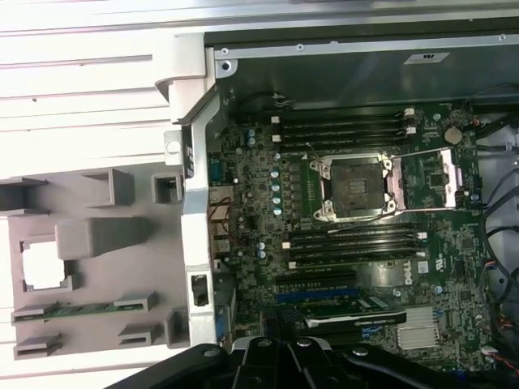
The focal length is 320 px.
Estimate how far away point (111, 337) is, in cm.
36.0
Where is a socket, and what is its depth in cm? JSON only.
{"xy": [353, 188], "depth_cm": 36.0}
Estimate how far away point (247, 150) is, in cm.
36.2
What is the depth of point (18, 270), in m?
0.36
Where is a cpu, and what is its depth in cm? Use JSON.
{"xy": [40, 263], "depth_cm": 34.7}
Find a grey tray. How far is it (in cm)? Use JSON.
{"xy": [90, 235], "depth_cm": 22.8}
